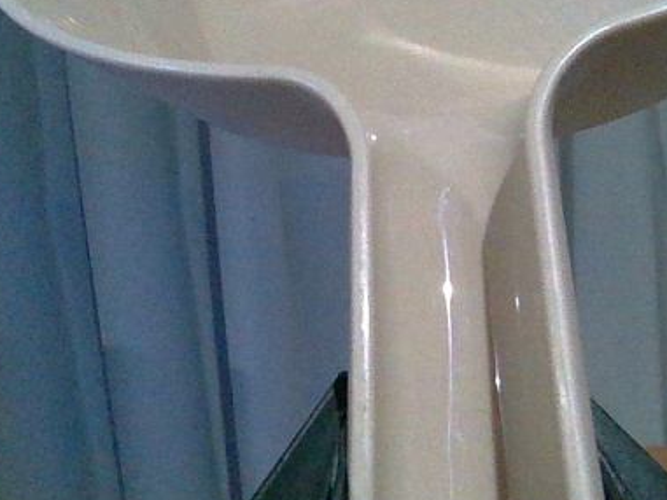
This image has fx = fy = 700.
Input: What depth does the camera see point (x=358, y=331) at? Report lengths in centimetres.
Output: 8.4 centimetres, roughly.
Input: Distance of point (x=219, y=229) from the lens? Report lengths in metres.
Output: 0.671 metres or so.
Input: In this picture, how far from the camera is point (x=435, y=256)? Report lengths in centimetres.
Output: Close to 10.0 centimetres.
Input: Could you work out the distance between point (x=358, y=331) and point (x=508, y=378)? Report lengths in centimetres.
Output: roughly 2.1 centimetres
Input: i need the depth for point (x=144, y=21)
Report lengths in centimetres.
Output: It's 18.5 centimetres away.
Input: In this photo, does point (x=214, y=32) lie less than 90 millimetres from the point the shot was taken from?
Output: No.
